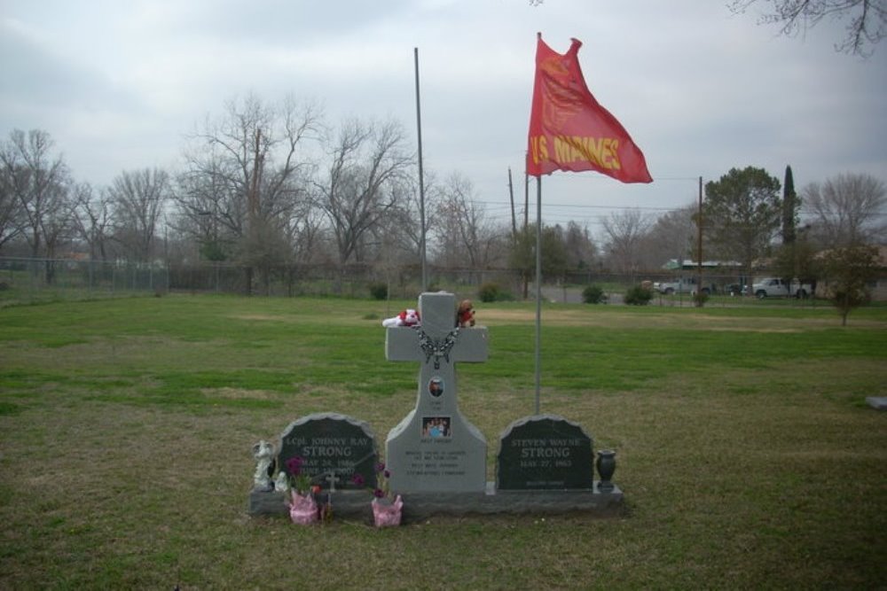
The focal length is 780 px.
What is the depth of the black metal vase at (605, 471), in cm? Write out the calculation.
Endpoints: (605, 450), (605, 492)
Physical size ~ 34.7 cm
Apparent size = 492 - 450 = 42 px
Distance = focal length * physical size / apparent size = 780 * 34.7 / 42 = 644.4 cm
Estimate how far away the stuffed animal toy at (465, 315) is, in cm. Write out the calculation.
Endpoints: (465, 299), (465, 327)
Physical size ~ 23.8 cm
Apparent size = 327 - 299 = 28 px
Distance = focal length * physical size / apparent size = 780 * 23.8 / 28 = 663.0 cm
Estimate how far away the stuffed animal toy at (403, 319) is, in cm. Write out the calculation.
Endpoints: (382, 320), (420, 318)
Physical size ~ 32.0 cm
Apparent size = sqrt((420 - 382)**2 + (320 - 318)**2) = 38 px
Distance = focal length * physical size / apparent size = 780 * 32.0 / 38 = 656.8 cm
